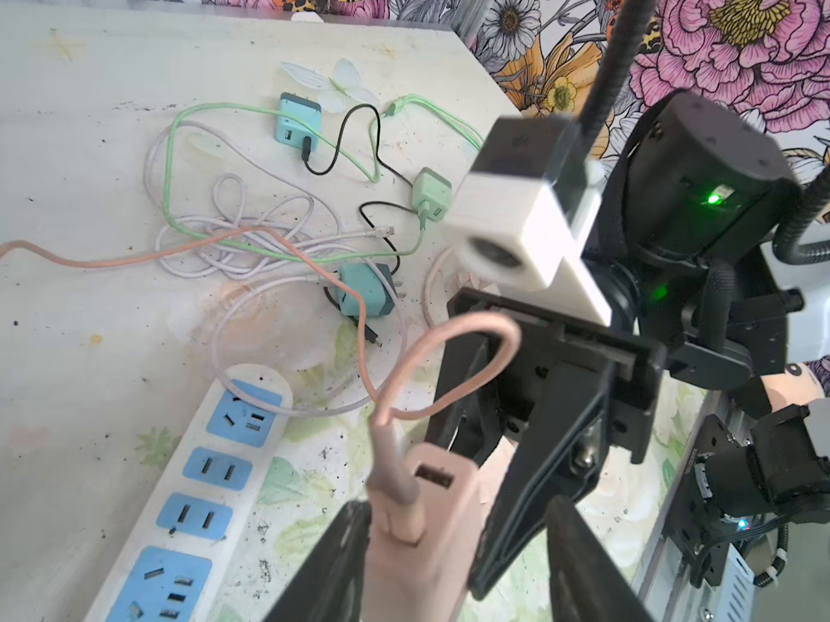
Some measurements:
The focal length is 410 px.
(1) With a depth crop keeping only points closer than some threshold, which of the plug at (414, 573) or the white power strip could be kept while the other is removed?
Solution: the plug
(2) Tapping the white power strip on its right side as the camera sees it: will that move the white power strip away from the plug?
Solution: yes
(3) Is the pixel column number of the white power strip lower than that of the image's centre column?
Solution: yes
(4) If the two objects were actually the same size, which would look bigger in the image, the white power strip or the plug?
Solution: the plug
